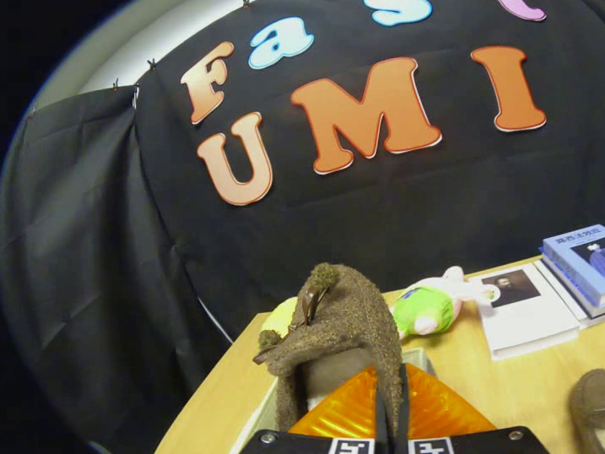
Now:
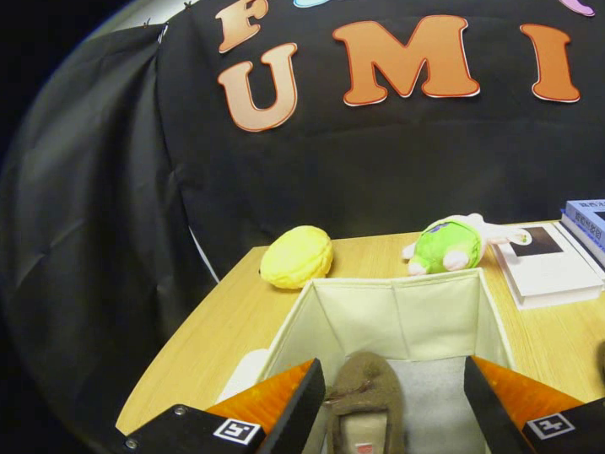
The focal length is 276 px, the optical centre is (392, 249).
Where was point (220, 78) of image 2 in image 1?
[199, 151]
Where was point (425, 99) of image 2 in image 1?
[390, 156]
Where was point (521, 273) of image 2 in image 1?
[491, 328]
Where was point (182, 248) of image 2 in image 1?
[194, 315]
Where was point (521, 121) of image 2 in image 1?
[489, 159]
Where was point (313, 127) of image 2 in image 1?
[292, 198]
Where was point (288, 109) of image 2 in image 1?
[266, 181]
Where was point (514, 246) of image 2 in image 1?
[487, 300]
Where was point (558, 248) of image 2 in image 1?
[535, 292]
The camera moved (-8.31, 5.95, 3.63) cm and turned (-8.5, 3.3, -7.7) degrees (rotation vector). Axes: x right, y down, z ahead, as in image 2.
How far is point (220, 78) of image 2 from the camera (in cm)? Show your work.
In image 1: (199, 151)
Lens distortion: too large to triangulate
Estimated depth ≈ 56.1 cm
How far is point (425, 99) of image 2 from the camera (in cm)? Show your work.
In image 1: (390, 156)
Lens distortion: too large to triangulate
Estimated depth ≈ 59.1 cm
